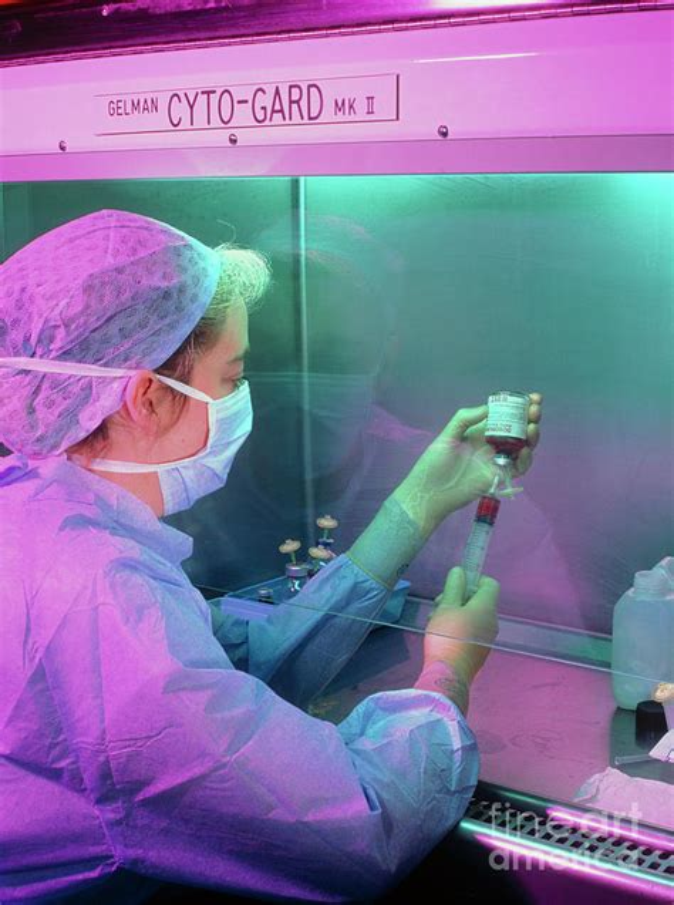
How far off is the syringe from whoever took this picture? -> 1.74m.
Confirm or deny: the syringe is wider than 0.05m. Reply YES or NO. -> NO.
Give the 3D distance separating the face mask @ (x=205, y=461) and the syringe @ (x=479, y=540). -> 0.34m.
